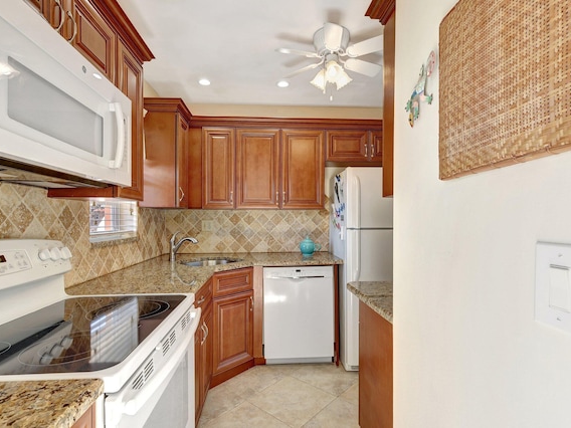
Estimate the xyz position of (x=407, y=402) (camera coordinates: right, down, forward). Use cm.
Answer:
(41, 63, 106)

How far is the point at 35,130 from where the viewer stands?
79 centimetres

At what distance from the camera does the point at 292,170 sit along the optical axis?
10.0 feet

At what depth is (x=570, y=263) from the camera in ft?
1.52

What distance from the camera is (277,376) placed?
8.50 ft

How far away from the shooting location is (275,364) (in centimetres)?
278

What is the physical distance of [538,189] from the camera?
21.2 inches

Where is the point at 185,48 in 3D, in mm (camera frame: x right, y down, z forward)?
(-691, -1140, 2183)

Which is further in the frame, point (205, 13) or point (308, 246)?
point (308, 246)

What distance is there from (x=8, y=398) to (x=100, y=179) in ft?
2.32

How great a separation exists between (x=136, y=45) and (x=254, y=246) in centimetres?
211

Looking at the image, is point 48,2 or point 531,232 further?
point 48,2

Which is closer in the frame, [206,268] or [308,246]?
[206,268]

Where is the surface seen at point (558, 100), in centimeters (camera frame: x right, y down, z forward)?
(41, -17, 48)

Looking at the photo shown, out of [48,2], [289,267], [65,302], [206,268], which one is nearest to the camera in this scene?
[48,2]

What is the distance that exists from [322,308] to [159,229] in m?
1.68

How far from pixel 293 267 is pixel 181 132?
1.48 meters

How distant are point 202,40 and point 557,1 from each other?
2.04 m

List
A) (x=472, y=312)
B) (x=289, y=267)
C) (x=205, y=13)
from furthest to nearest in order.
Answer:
(x=289, y=267), (x=205, y=13), (x=472, y=312)

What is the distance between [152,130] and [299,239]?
1.74m

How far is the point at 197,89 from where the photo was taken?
2897 mm

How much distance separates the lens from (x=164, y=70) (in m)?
2.51

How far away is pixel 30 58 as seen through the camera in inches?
30.6
